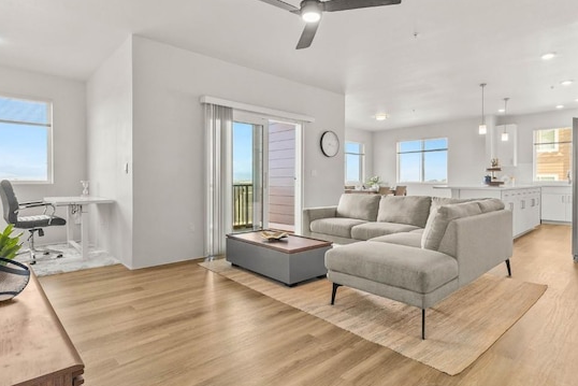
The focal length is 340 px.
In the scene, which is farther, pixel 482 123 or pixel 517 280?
pixel 482 123

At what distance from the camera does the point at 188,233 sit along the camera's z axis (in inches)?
179

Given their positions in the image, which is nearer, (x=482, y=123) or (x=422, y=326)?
(x=422, y=326)

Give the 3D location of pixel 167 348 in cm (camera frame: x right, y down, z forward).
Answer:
(-76, 97, 218)

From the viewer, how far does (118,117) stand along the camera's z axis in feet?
14.8

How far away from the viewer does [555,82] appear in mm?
5553

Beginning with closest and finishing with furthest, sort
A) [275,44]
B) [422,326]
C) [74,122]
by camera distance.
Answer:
[422,326] → [275,44] → [74,122]

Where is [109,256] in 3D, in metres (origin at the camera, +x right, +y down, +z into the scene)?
(-2.41, 0.85, 4.73)

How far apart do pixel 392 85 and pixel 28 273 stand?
5.86m

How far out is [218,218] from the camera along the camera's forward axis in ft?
15.4

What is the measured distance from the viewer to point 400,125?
10128mm

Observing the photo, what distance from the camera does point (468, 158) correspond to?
29.8 ft

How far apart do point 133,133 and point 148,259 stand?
150 cm

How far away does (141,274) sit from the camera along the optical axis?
3881 mm

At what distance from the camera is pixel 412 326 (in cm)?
240

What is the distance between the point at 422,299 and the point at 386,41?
314 centimetres

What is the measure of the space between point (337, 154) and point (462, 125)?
4852mm

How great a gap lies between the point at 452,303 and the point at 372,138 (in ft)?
29.7

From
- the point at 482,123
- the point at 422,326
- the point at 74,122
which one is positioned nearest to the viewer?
the point at 422,326

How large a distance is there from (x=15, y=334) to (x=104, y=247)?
434 cm

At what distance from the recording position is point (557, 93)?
6.21 m

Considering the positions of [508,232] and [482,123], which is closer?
[508,232]

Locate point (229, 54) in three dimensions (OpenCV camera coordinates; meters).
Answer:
(-0.77, -1.81, 4.52)
